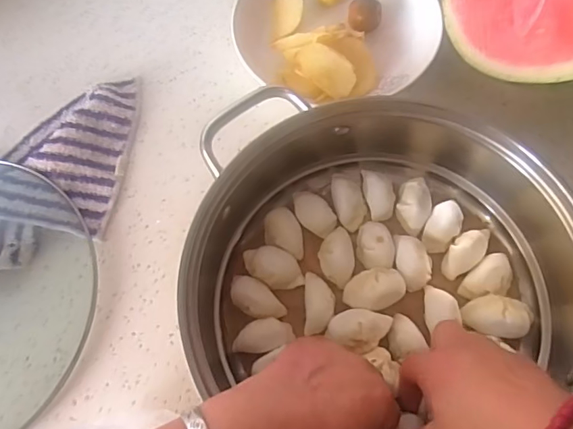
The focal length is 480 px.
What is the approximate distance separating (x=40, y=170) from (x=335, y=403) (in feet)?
1.106

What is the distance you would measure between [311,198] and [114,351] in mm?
202

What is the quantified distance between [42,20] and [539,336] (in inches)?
22.40

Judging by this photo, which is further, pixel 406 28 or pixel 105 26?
pixel 105 26

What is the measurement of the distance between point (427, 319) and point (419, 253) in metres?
0.051

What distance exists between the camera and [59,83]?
49.7 centimetres

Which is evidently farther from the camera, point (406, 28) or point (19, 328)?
point (406, 28)

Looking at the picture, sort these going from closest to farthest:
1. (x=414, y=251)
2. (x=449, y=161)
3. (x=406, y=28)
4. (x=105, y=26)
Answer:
(x=414, y=251), (x=449, y=161), (x=406, y=28), (x=105, y=26)

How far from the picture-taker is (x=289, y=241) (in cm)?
40.0

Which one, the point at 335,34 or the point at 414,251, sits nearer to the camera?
the point at 414,251

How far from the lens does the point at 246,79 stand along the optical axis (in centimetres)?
47.5

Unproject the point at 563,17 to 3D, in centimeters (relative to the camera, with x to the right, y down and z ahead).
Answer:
(21.7, -15.4, 37.0)

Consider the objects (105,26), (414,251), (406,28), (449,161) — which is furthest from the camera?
(105,26)

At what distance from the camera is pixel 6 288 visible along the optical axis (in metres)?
0.411

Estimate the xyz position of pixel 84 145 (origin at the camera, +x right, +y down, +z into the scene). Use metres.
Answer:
(-0.186, -0.064, 0.448)

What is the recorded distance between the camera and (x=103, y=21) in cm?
52.1

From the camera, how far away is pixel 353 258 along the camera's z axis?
39.0cm

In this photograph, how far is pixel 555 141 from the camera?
1.438ft

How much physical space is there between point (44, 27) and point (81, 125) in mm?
150

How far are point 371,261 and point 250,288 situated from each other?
0.100 meters

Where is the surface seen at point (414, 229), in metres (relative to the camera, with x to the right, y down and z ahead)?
(0.108, 0.012, 0.399)

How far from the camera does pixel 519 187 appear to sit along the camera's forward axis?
375 mm

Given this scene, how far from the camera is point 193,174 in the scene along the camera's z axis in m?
0.449
